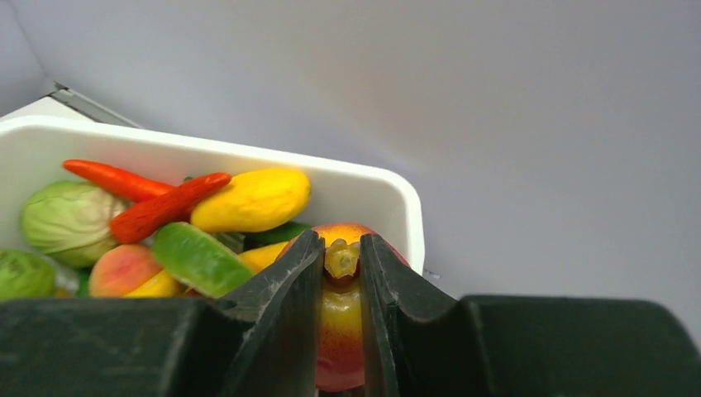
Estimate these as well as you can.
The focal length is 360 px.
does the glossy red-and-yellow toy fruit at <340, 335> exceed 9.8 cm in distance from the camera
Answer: yes
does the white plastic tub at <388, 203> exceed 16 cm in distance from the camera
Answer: yes
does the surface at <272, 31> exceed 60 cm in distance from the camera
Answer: no
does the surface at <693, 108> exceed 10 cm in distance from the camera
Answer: yes
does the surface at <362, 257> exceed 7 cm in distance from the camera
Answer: yes
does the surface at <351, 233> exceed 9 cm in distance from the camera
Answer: yes
